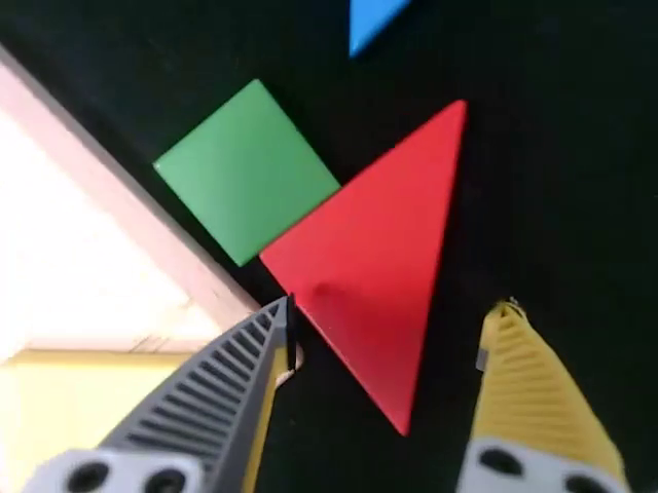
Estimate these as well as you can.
**Question:** How much more depth does the surface at column 183, row 308 have than the surface at column 130, row 467 in mm? A rough figure will do.
**Answer:** 62 mm

**Question:** Please determine whether the surface at column 118, row 443 is closer to the camera than the surface at column 484, row 291. (Y/N)
**Answer:** Y

**Question:** Quick one: depth of the red triangle located at column 380, row 278 in mm? A rough figure will do.
**Answer:** 128 mm

**Question:** Tell me if the square located at column 245, row 169 is nearer to the camera than 300 mm. (Y/N)
**Answer:** Y

**Question:** Tell me the distance from the camera to the surface at column 399, row 162. (in mm) A rough figure will do.
**Answer:** 122 mm

